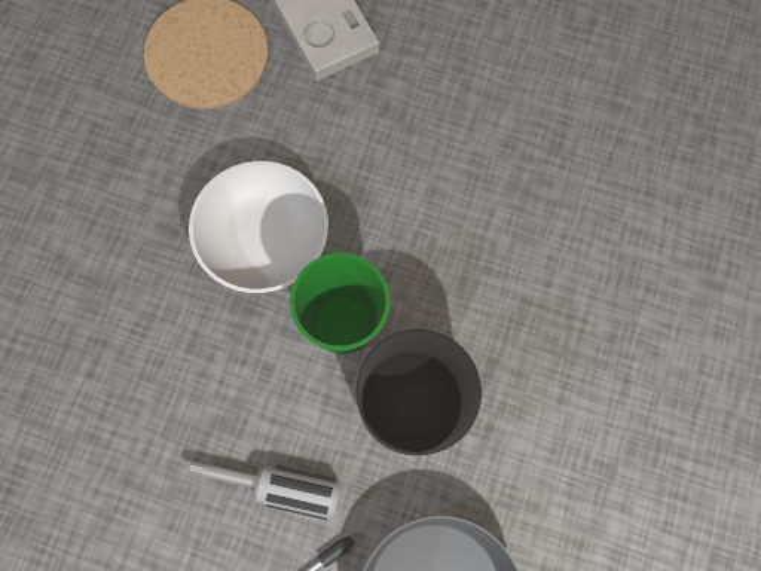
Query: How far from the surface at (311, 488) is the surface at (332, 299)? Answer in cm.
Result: about 13.9cm
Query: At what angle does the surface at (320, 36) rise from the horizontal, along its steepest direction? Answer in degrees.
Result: about 1°
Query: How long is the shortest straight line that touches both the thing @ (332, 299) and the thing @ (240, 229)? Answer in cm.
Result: about 1.4cm
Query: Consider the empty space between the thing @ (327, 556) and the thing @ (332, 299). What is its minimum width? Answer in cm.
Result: about 12.6cm
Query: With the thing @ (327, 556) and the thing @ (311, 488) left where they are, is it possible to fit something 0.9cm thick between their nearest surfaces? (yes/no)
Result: yes
